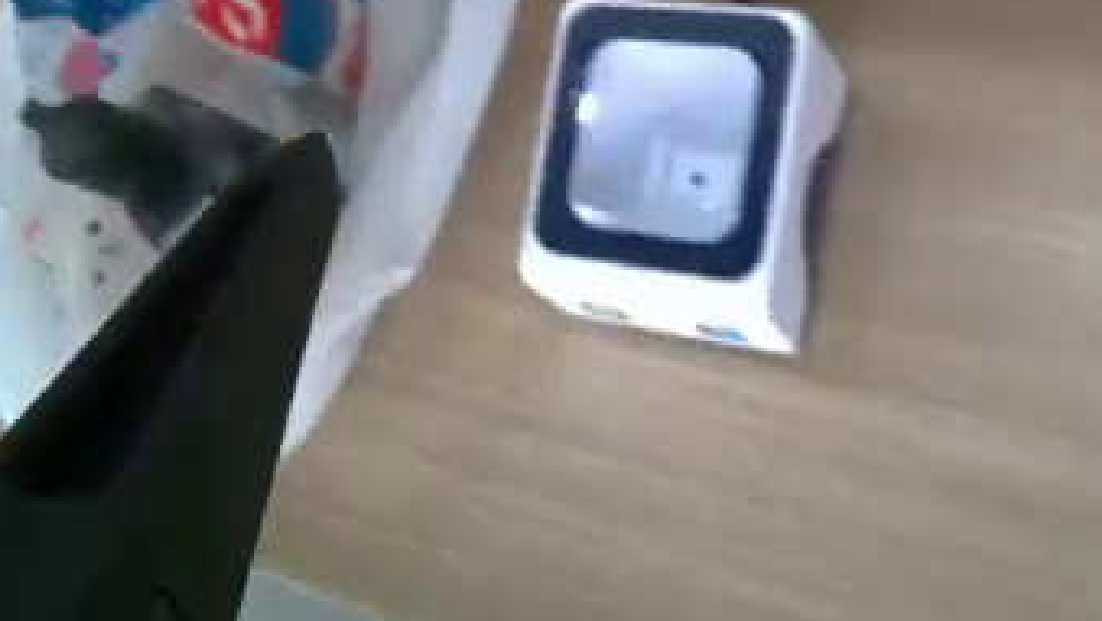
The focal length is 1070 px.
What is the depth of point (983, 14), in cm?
41.0
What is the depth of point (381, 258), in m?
0.413
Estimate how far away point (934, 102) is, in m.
0.406
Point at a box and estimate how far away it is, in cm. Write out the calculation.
Pixel: (694, 89)
Edge pixels: (655, 329), (711, 5)
Size in pixels = √((711 − 655)² + (329 − 5)²) = 329 px
Physical size ≈ 11.9 cm
Depth = focal length × physical size ÷ size in pixels = 1070 × 11.9 ÷ 329 = 38.7 cm
